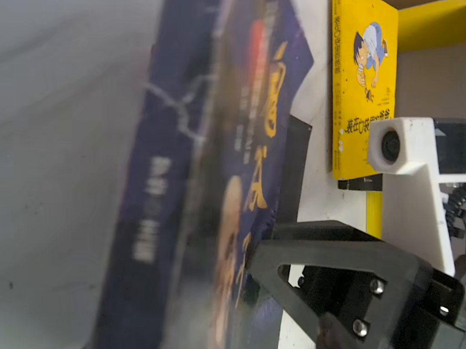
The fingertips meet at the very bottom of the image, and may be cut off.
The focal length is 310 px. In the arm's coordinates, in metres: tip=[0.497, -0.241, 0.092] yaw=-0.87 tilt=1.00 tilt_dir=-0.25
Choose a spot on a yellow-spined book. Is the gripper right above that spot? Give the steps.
Yellow-spined book: at (364, 18)
Spot straight below the gripper: (96, 284)
Error right in the image ≈ 0.320 m
Error up in the image ≈ 0.219 m
Image right, in the arm's axes = (cos(yaw), sin(yaw)) = (cos(-0.87), sin(-0.87)) = (0.645, -0.764)
Image up, in the arm's axes = (-sin(yaw), cos(yaw)) = (0.764, 0.645)
Move = error right × image right + error up × image up = 0.320 × (0.645, -0.764) + 0.219 × (0.764, 0.645) = (0.374, -0.103) m
New position = tip + move = (0.497, -0.241) + (0.374, -0.103) = (0.871, -0.344) m
Length of the move = √(0.374² + (-0.103)²) = 0.388 m
Lined up (within 0.02 m)? 0.388 ≥ 0.02, so no
